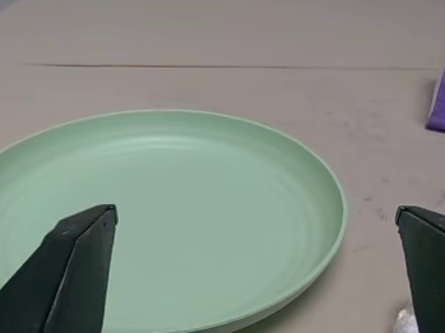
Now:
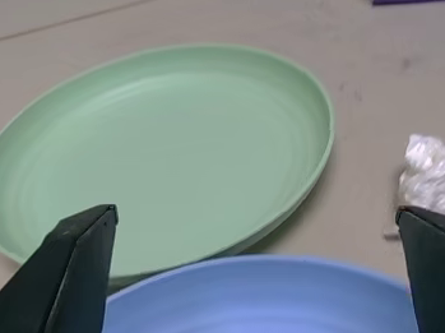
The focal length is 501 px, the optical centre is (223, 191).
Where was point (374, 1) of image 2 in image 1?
[428, 125]
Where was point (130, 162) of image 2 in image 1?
[124, 211]
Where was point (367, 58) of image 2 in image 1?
[405, 177]
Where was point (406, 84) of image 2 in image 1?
hidden
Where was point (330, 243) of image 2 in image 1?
out of view
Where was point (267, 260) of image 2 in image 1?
out of view
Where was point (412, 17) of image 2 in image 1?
out of view
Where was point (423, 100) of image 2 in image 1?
out of view
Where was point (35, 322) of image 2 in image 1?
on the gripper
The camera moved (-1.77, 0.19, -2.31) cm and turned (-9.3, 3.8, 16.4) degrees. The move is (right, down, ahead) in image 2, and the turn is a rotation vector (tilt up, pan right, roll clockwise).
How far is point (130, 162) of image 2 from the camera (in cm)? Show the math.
Match in image 1: (124, 211)
Lens distortion: small
With the camera's turn undone = (124, 211) rotated by (9.3, -3.8, -16.4) degrees = (87, 163)
Shift in x = 87 - 130 = -43 px
Pixels from centre = 87 - 223 = -136 px
Depth = (focal length * move right - pixels from centre * move ahead) / shift = (501 * (-1.77) - (-136) * (-2.31)) / (-43) = (-886.77 - 314.16) / (-43) = -1200.93 / (-43) = 27.9 cm
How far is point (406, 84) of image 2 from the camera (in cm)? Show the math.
Match in image 1: hidden, so can't triangulate
Depth: about 30.0 cm
